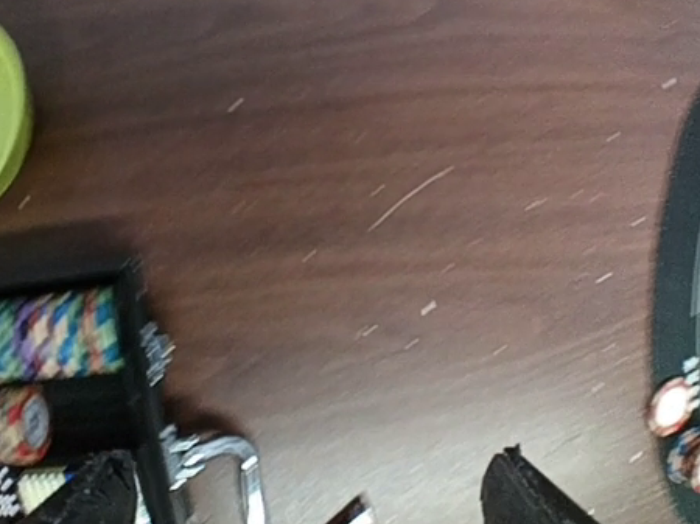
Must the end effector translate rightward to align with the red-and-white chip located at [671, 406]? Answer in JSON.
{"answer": true}
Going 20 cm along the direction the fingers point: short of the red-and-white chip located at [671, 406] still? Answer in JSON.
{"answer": false}
